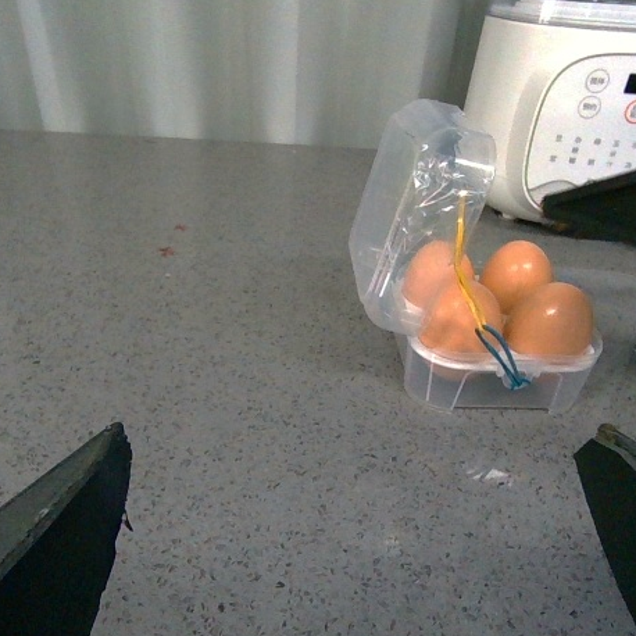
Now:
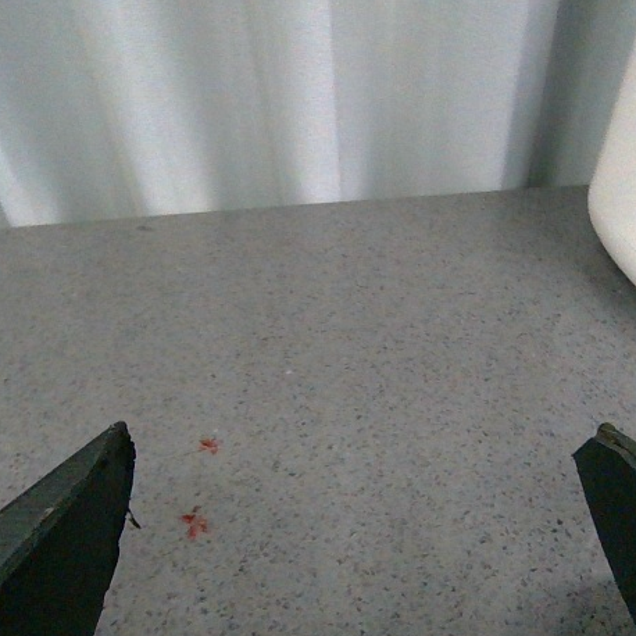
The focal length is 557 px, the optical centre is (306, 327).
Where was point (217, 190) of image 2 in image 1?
[204, 116]
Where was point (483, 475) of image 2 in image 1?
[341, 249]
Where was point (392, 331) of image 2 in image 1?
[309, 198]
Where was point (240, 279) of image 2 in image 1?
[214, 170]
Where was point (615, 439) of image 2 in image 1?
on the gripper
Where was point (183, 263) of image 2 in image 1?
[175, 159]
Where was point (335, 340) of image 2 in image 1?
[270, 198]
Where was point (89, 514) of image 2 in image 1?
on the gripper
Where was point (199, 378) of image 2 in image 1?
[176, 203]
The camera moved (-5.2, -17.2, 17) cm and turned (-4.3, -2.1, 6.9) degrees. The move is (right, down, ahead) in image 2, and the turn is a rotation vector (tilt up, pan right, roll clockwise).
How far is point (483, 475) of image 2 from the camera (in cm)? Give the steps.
Same point in image 1: (341, 249)
Lens distortion: small
With the camera's turn undone = (341, 249) rotated by (4.3, 2.1, -6.9) degrees = (350, 201)
Disparity in y = 201 - 475 = -274 px
Pixels from centre = 201 - 327 = -126 px
Depth = (focal length * move down - pixels from centre * move ahead) / disparity = (557 * (-17.2) - (-126) * 17) / (-274) = (-9580.4 - (-2142)) / (-274) = -7438.4 / (-274) = 27.1 cm
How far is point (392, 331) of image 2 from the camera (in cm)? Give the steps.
Same point in image 1: (309, 198)
Lens distortion: small
With the camera's turn undone = (309, 198) rotated by (4.3, 2.1, -6.9) degrees = (311, 152)
Disparity in y = 152 - 331 = -179 px
Pixels from centre = 152 - 327 = -175 px
Depth = (focal length * move down - pixels from centre * move ahead) / disparity = (557 * (-17.2) - (-175) * 17) / (-179) = (-9580.4 - (-2975)) / (-179) = -6605.4 / (-179) = 36.9 cm
